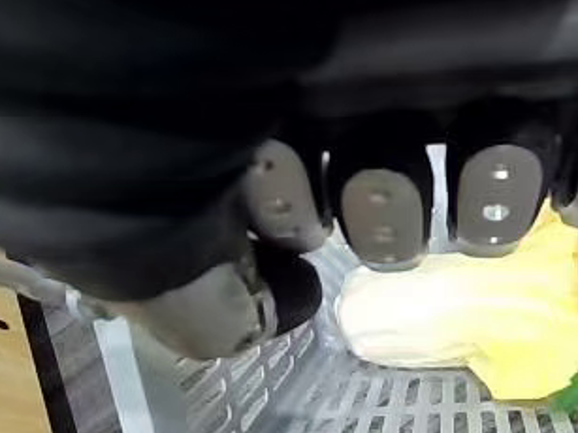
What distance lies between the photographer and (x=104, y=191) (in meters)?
0.064

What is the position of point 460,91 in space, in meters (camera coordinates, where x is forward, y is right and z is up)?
(0.077, 0.023, 0.017)

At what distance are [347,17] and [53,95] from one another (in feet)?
0.107

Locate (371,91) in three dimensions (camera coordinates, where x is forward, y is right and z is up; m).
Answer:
(0.079, 0.011, 0.017)

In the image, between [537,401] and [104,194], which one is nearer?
[104,194]

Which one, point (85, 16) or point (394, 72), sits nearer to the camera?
point (85, 16)

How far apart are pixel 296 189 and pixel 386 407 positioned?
0.860 feet

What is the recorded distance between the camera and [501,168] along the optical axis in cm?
7.8

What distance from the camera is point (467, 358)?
331 mm

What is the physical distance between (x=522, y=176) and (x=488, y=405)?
26.8cm

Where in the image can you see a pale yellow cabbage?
[484, 319]

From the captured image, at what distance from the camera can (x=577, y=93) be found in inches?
2.94

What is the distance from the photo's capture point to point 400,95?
0.261 ft

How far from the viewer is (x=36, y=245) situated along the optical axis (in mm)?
69

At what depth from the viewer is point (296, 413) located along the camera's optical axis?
318 mm

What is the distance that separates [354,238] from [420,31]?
37 millimetres

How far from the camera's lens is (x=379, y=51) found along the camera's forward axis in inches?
2.84

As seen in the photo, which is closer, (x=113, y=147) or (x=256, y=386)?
(x=113, y=147)
